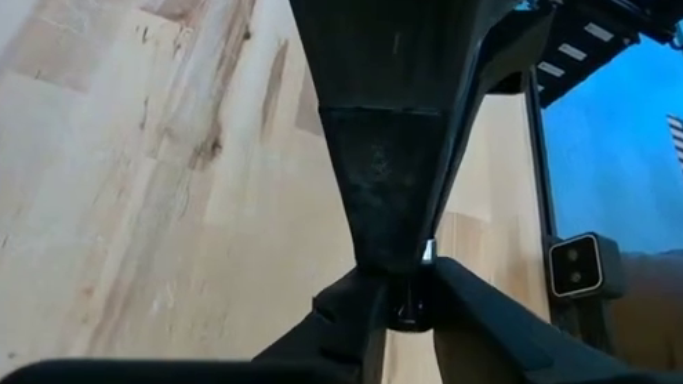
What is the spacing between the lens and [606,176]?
1.59 meters

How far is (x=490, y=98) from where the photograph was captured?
0.44m

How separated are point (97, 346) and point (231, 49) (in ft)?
0.73

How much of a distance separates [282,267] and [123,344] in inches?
3.78

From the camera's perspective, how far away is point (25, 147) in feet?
0.83

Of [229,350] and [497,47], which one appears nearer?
[497,47]

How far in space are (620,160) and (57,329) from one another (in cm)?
187.8

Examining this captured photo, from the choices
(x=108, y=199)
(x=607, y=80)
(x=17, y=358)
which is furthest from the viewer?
(x=607, y=80)

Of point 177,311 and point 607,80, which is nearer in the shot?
point 177,311

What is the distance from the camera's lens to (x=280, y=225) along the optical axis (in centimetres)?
29.3

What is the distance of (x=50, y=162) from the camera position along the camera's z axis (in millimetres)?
256

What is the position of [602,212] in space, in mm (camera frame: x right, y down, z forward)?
(888, 68, 1488)

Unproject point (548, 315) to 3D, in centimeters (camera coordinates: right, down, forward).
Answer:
(16.5, 9.8, 34.8)

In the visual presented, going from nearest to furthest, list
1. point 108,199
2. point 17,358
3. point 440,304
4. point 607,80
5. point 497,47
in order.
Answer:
point 440,304 → point 497,47 → point 17,358 → point 108,199 → point 607,80

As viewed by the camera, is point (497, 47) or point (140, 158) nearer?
point (497, 47)

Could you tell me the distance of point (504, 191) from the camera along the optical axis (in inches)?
15.25

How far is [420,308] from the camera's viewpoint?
0.10m

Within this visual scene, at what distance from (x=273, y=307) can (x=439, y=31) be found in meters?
0.22

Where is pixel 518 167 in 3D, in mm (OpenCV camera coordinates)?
(163, -22, 408)

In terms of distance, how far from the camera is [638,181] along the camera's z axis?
1638mm

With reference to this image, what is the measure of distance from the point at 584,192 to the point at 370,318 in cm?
164.9

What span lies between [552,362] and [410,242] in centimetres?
3.9

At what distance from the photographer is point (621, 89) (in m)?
1.90
